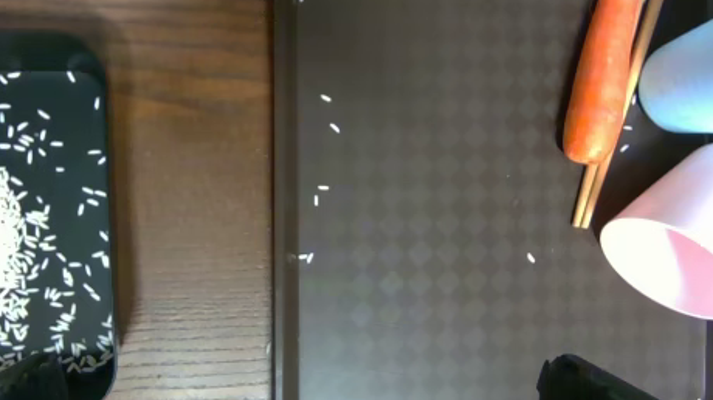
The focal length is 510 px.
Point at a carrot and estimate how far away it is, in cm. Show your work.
Location: (594, 115)
Endpoints: (583, 47), (630, 57)
Span in the image = √((630 - 583)² + (57 - 47)²) = 48 px
Actual span ≈ 2.6 cm
Distance from the camera = focal length · actual span / span in the image = 510 · 2.6 / 48 = 27.6 cm
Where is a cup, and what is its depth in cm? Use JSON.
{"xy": [709, 239], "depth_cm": 25.0}
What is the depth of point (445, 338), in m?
0.30
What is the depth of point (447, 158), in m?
0.30
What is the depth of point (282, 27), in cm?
28.7
